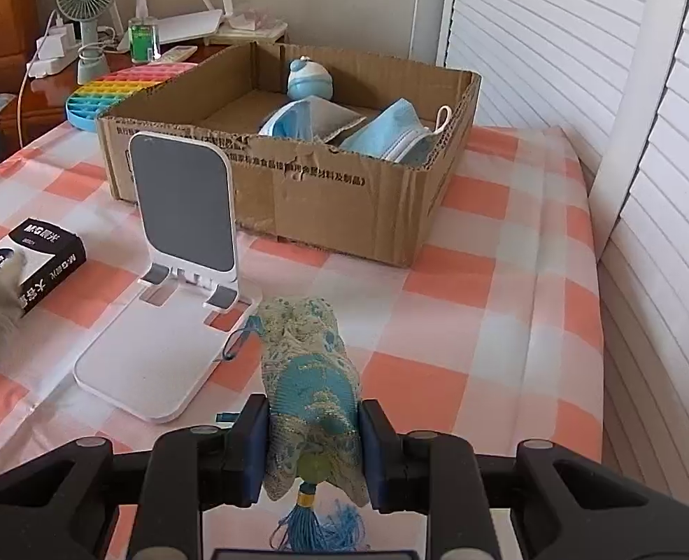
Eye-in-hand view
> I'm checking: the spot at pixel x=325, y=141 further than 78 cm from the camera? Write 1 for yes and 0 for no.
0
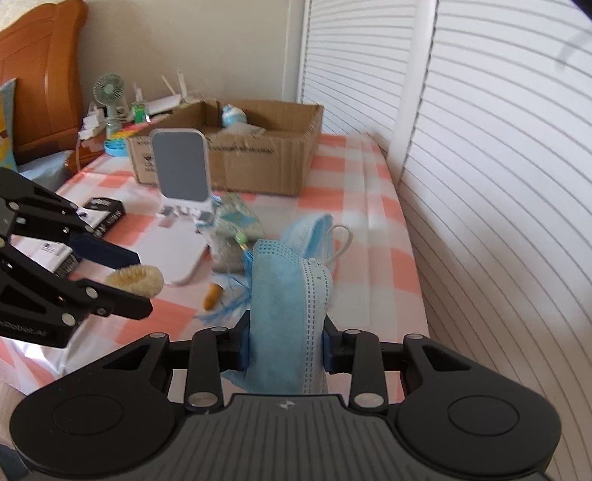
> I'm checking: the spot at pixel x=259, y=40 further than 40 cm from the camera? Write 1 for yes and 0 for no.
1
